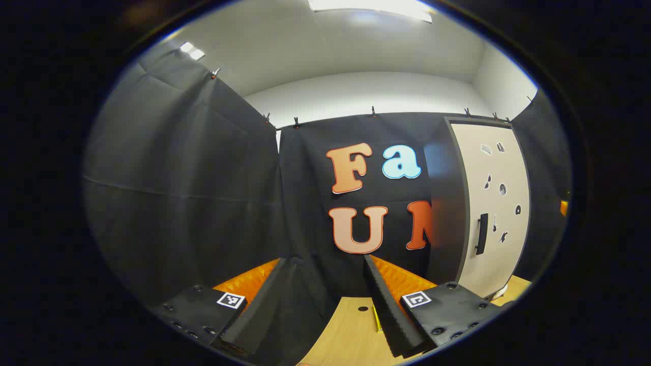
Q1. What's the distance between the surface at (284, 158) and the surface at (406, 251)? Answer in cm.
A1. 98.2 cm

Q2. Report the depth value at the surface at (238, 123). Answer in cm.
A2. 64.3 cm

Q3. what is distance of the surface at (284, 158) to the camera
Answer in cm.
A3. 102.6 cm

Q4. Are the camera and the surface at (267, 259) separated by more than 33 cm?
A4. Yes

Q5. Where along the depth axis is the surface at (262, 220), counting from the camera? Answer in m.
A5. 0.723 m

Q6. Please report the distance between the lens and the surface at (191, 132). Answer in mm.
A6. 381 mm

